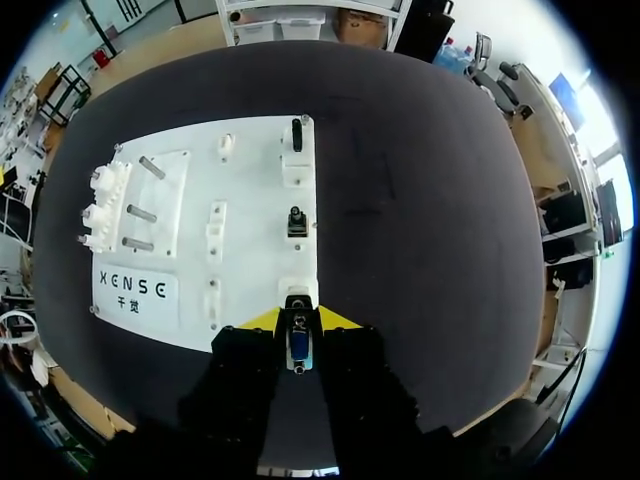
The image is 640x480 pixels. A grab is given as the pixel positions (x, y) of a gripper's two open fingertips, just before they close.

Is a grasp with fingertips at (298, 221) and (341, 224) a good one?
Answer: No

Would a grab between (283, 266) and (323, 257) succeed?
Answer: No

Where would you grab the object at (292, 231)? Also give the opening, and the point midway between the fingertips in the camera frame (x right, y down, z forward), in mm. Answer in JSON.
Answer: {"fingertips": [[275, 228], [319, 226]], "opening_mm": 38, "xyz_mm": [-10, -5, 185]}

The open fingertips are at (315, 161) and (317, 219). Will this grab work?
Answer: No

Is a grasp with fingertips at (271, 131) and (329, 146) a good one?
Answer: Yes

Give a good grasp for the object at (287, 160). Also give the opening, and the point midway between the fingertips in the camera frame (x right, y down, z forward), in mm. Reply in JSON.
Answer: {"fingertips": [[276, 147], [317, 149]], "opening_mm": 38, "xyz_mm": [-10, -78, 182]}

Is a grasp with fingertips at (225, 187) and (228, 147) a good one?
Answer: No

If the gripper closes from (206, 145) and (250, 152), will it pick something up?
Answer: Yes

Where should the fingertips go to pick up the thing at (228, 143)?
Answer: [[212, 147], [242, 151]]

